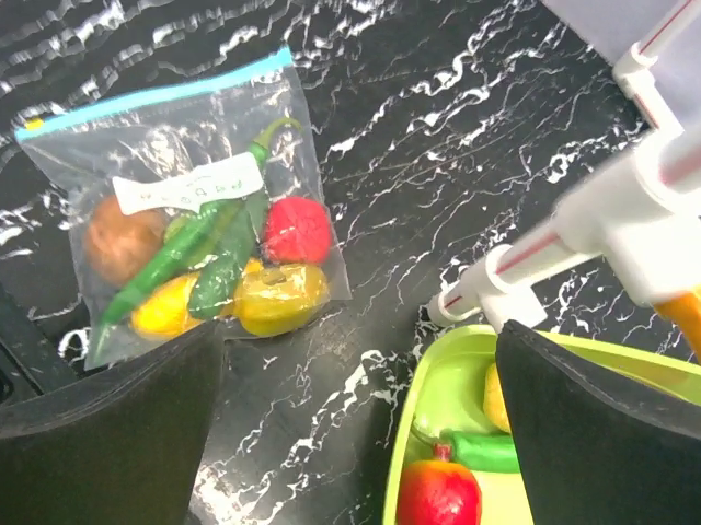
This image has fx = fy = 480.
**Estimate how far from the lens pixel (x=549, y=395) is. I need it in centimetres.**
approx. 10.5 centimeters

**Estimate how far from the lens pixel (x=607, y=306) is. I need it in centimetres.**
approx. 50.9 centimeters

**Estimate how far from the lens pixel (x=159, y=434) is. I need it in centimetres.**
approx. 10.3 centimeters

